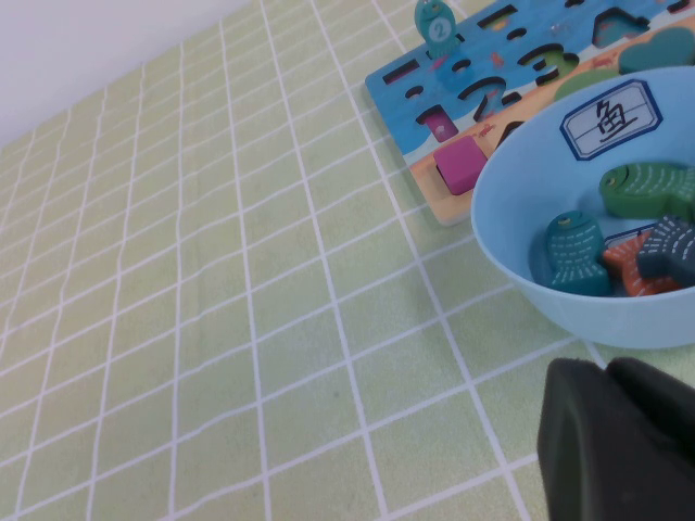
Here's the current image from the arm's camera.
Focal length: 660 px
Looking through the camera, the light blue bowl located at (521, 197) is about 33.2 cm away.
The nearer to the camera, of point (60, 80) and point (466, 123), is point (466, 123).
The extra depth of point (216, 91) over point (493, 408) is 37.7 cm.
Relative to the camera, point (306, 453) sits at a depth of 32.3 cm.
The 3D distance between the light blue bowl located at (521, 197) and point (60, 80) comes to 67.7 cm.
